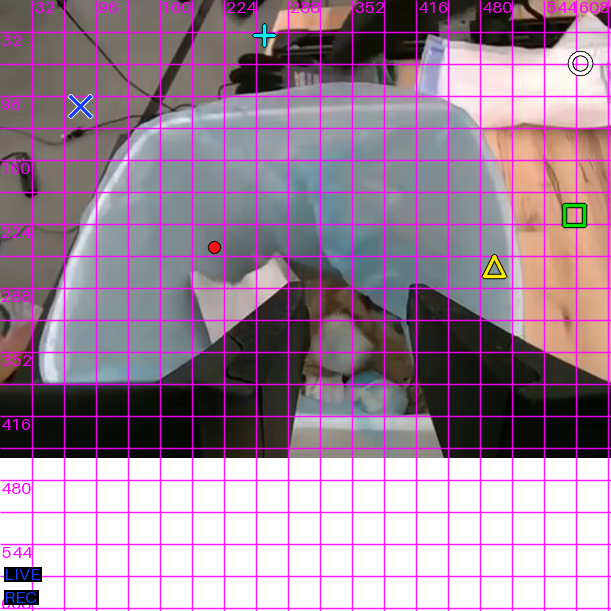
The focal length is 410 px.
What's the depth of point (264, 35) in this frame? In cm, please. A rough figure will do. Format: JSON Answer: {"estimate_cm": 217}
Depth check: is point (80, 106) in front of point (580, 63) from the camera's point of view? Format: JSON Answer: {"estimate": false}
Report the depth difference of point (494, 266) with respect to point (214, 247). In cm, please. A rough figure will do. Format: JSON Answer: {"estimate_cm": -13}
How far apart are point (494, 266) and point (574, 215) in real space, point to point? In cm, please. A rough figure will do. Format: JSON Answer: {"estimate_cm": 39}
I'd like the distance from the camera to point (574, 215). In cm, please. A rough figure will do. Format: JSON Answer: {"estimate_cm": 50}
